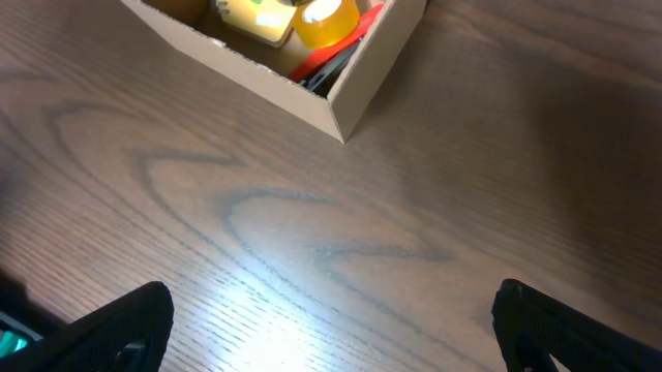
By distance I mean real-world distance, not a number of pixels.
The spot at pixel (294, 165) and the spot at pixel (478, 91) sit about 17 centimetres from each other.
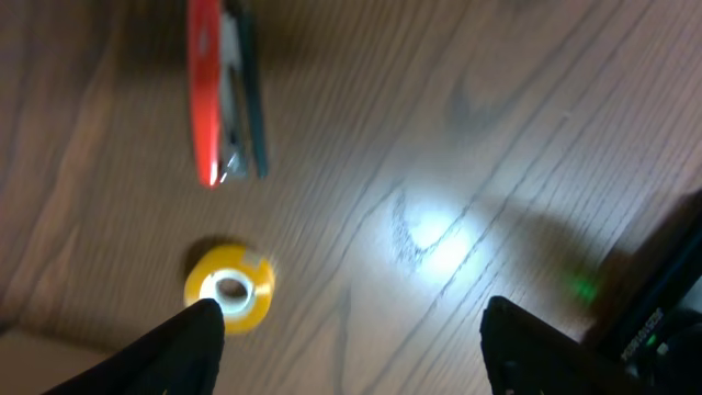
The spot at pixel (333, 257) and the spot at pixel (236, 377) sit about 13 centimetres from each other.
